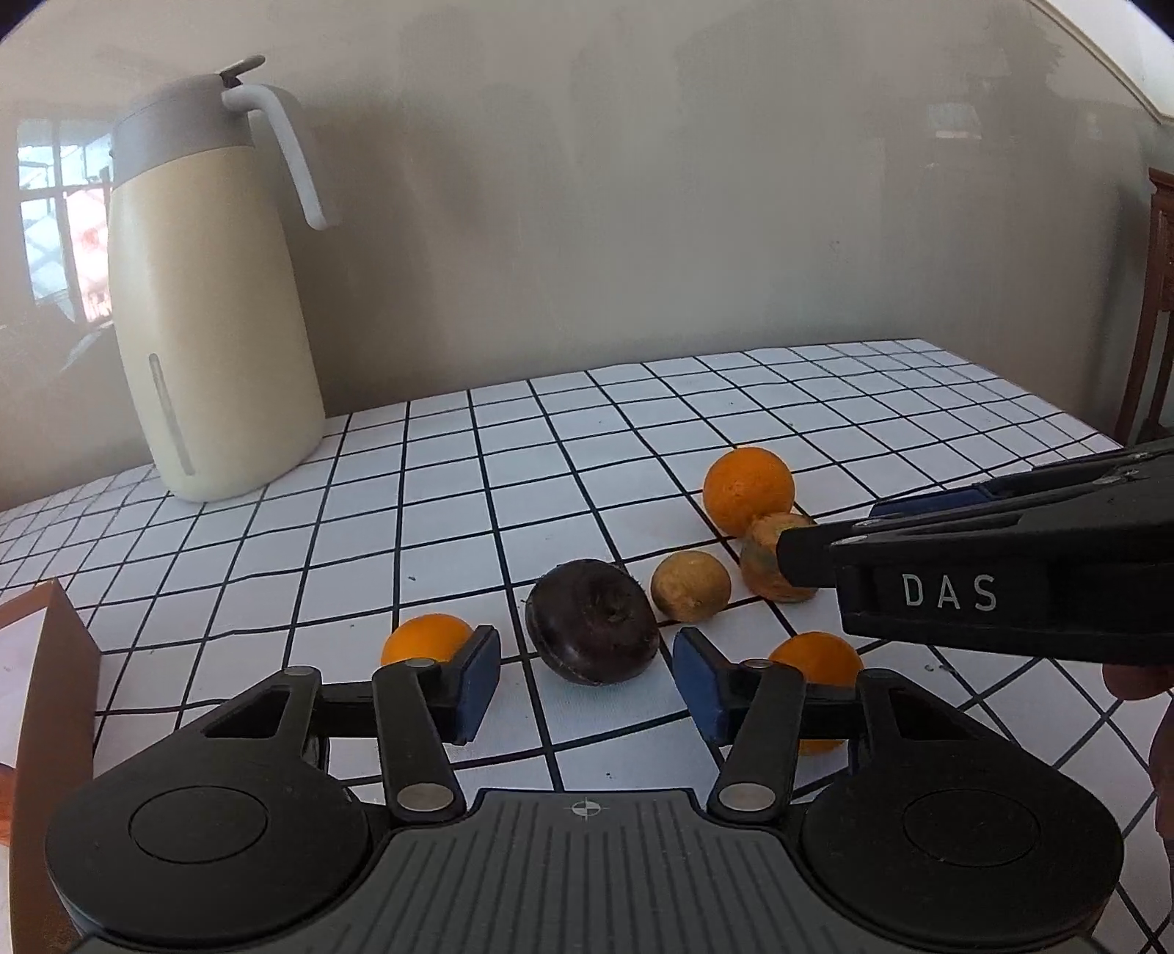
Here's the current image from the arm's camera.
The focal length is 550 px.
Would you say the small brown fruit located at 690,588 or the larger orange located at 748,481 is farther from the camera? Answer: larger orange
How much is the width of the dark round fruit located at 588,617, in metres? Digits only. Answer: 0.039
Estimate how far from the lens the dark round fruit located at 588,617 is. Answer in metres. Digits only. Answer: 0.167
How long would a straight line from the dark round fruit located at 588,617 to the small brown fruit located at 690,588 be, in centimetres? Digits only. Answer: 4.0
